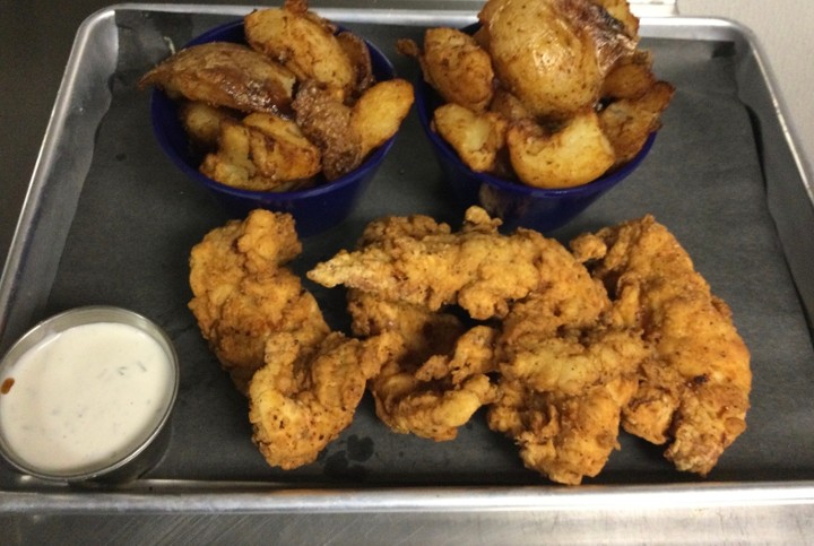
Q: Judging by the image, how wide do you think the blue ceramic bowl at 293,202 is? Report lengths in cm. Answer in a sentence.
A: For the blue ceramic bowl at 293,202, the width is 9.3 centimeters.
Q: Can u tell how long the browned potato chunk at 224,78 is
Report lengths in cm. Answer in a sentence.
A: Measured along its longest side, the browned potato chunk at 224,78 is about 5.6 centimeters.
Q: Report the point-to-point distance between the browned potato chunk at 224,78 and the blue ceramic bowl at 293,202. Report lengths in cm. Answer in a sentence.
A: Going straight from the browned potato chunk at 224,78 to the blue ceramic bowl at 293,202 covers 5.5 centimeters.
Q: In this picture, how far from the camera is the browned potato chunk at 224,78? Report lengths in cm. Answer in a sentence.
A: From the viewpoint of this photo, the browned potato chunk at 224,78 is 39.4 centimeters away.
